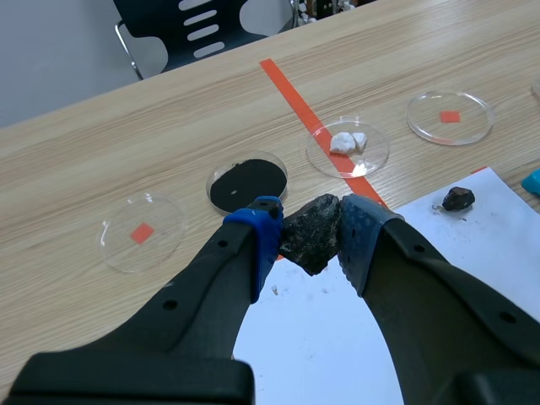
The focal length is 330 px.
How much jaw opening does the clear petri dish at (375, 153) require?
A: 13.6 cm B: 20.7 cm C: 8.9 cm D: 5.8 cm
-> C
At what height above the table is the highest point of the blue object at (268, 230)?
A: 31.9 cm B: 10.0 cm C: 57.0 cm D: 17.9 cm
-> D
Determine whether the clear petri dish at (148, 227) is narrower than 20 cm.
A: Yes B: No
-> A
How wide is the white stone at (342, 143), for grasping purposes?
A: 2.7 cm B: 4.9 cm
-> A
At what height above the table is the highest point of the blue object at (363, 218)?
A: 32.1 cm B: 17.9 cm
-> B
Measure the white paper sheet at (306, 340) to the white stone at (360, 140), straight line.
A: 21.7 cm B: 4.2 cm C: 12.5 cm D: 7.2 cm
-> A
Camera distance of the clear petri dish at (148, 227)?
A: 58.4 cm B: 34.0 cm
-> B
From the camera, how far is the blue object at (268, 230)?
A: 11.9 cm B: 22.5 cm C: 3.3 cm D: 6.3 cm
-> A
